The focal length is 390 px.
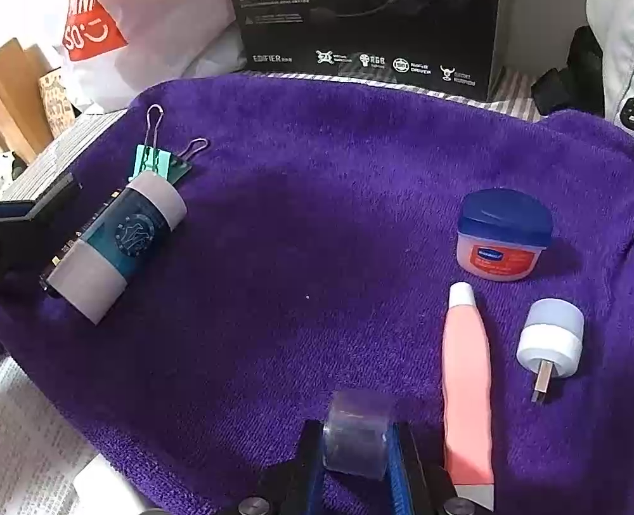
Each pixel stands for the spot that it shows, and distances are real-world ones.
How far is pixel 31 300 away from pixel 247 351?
15.7 cm

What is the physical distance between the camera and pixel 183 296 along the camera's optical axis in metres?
0.17

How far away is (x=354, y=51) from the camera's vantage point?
0.27 metres

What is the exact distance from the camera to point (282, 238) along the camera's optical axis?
0.18m

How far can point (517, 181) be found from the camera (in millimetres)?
173

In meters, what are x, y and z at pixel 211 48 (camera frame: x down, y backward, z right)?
(-0.197, -0.315, -0.099)

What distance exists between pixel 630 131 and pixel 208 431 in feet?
0.76

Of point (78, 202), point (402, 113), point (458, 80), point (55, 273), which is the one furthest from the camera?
point (458, 80)

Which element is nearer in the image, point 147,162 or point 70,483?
point 70,483

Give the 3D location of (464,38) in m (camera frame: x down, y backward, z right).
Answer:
(-0.154, -0.221, 0.092)

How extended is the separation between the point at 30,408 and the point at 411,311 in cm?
20.2

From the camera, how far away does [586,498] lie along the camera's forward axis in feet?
0.27

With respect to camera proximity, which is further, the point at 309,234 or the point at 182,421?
the point at 309,234

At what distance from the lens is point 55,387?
120mm

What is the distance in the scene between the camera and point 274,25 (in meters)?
0.28

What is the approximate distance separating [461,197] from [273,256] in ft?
0.31

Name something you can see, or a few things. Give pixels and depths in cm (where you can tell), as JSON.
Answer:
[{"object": "purple towel", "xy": [349, 188], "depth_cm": 19.7}, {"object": "clear cap", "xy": [356, 434]}]

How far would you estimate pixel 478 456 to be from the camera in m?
0.10
